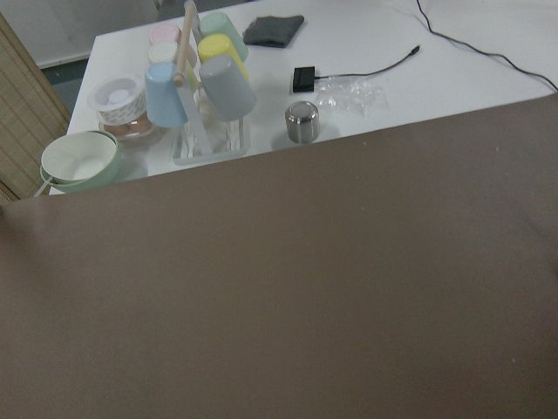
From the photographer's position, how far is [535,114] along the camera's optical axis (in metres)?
0.525

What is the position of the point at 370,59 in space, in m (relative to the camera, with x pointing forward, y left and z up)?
(0.827, -0.186, 0.310)

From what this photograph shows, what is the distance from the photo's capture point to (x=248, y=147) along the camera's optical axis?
0.708 metres

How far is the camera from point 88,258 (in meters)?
0.486

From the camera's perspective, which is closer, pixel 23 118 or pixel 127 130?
pixel 127 130

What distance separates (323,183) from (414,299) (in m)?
0.180

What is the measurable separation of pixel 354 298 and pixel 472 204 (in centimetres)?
17.7

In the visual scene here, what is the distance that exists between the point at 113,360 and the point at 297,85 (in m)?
0.585

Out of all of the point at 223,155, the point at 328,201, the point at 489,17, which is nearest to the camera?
the point at 328,201

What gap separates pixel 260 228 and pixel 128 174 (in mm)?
348

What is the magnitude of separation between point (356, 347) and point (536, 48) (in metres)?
0.726

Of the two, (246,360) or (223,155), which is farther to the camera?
(223,155)

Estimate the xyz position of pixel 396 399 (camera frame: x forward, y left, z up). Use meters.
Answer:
(0.349, -0.101, -0.161)

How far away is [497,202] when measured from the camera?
17.84 inches

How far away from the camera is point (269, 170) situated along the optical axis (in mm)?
533

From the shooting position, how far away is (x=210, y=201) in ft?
1.687

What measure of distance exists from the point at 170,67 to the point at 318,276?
14.78 inches

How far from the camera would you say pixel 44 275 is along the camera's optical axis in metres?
0.480

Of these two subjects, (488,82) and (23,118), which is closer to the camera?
(488,82)

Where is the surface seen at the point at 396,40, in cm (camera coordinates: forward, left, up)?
(85.7, -24.7, 36.2)

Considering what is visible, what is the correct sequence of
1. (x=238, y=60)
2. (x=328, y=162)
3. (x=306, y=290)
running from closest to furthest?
(x=306, y=290) < (x=328, y=162) < (x=238, y=60)

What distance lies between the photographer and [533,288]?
39.0cm

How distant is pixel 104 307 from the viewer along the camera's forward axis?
0.443 m
